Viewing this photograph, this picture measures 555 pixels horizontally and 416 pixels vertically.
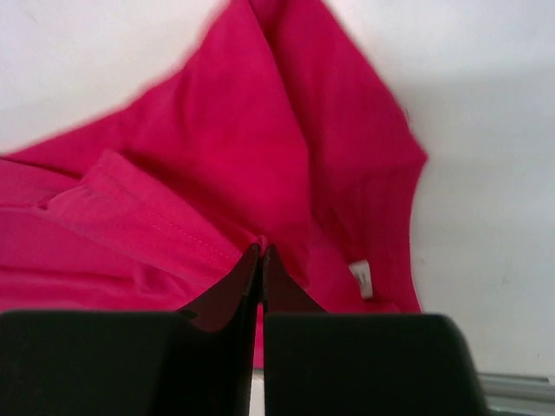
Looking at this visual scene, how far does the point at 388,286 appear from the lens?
22.3 cm

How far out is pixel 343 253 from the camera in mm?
218

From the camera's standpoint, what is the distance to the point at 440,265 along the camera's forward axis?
0.214 metres

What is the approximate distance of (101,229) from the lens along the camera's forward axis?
24.8 cm

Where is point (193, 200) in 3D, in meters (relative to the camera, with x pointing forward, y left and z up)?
(0.222, 0.055, 0.008)

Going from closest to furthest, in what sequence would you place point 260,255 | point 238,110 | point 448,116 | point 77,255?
1. point 260,255
2. point 448,116
3. point 238,110
4. point 77,255

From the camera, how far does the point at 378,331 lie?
0.032m

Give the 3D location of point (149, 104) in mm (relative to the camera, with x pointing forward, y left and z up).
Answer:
(204, 78, 66)

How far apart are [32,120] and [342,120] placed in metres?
0.214

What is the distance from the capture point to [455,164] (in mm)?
180

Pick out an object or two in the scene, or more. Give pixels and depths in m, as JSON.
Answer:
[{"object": "small white label", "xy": [361, 276], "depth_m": 0.222}]

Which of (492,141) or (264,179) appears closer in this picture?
(492,141)

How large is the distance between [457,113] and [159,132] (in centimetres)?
16.8

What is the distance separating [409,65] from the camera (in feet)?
0.530

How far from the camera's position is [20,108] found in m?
0.233

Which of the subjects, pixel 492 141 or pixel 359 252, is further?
pixel 359 252

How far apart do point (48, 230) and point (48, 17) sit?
0.568 feet

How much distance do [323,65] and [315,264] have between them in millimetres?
118
